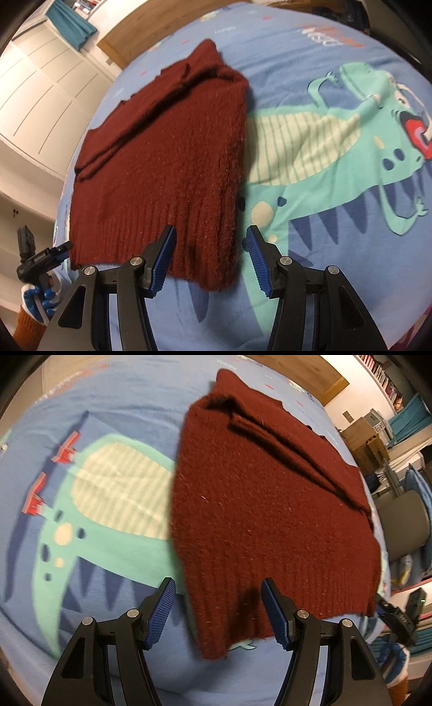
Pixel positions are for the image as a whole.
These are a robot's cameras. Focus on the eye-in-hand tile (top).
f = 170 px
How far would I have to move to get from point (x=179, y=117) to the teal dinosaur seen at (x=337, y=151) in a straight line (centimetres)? It's about 18.9 cm.
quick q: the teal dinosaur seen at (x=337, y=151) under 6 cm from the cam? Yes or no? No
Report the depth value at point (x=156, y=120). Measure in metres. I'd say 0.238 m.
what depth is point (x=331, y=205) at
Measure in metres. Maybe 0.106 m.
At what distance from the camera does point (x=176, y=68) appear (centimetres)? 28.4 cm from the camera.
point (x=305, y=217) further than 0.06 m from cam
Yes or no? Yes
